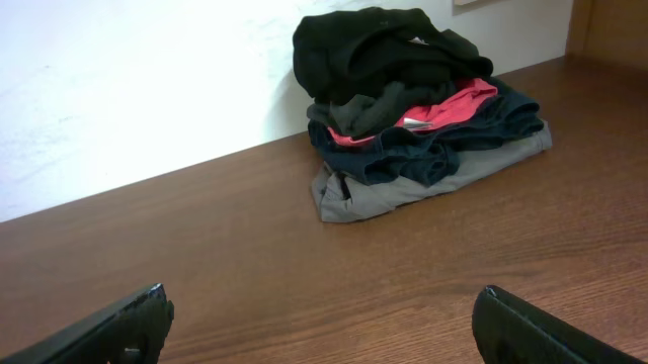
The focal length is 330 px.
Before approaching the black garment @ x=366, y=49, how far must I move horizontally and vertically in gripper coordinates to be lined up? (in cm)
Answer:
Move the gripper 5.0 centimeters to the right and 5.2 centimeters up.
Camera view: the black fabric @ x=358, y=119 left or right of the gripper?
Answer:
Easy: right.
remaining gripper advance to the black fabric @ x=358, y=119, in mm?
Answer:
295 millimeters from the fingertips.
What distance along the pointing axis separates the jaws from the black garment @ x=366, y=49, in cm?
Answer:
34.4 centimeters forward.
